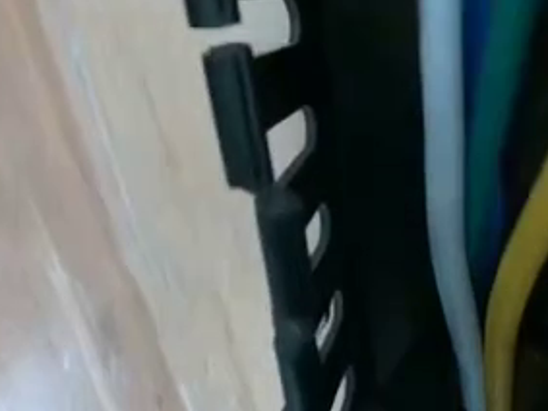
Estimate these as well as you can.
**Question:** How far from the camera would you say the point at x=144, y=80 is? (Unit: inches)
**Answer:** It's roughly 4.0 in from the lens.

**Question:** How far from the camera would you say the point at x=24, y=284 is? (Unit: inches)
**Answer:** It's roughly 4.9 in from the lens.

**Question:** How far from the camera would you say the point at x=258, y=16 is? (Unit: inches)
**Answer:** It's roughly 3.7 in from the lens.

**Question:** How far from the camera would you say the point at x=155, y=349 is? (Unit: inches)
**Answer:** It's roughly 4.8 in from the lens.

